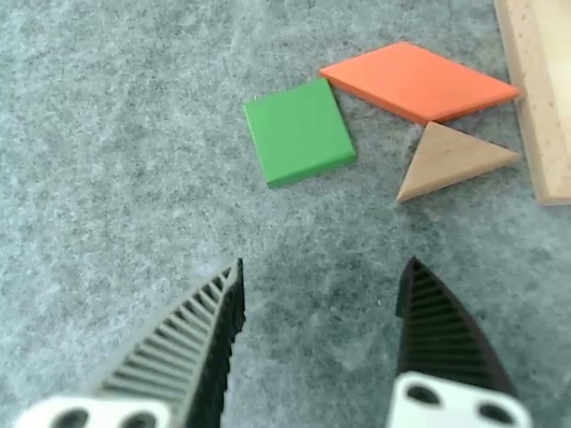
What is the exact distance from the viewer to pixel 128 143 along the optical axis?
0.15 meters

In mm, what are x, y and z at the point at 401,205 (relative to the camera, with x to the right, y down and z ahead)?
(43, -1, 140)

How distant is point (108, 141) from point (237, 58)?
0.193ft

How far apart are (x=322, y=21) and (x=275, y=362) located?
0.13 meters

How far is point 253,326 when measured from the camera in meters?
0.14

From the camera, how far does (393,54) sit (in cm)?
15.1

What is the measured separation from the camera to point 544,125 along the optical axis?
0.449 feet

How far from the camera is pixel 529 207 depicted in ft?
0.45

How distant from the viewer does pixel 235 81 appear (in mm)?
156

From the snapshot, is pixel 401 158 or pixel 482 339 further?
pixel 401 158

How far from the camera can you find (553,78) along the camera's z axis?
14.1 centimetres

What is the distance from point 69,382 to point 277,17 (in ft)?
0.50

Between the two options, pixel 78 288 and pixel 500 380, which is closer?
pixel 500 380

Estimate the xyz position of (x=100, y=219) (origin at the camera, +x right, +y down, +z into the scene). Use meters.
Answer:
(-0.064, 0.004, 0.148)

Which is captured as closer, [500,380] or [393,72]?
[500,380]

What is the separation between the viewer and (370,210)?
14.1 centimetres

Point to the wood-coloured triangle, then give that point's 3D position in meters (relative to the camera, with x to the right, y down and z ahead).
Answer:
(455,160), at (0.060, -0.017, 0.137)

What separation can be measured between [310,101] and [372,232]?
5.2 cm
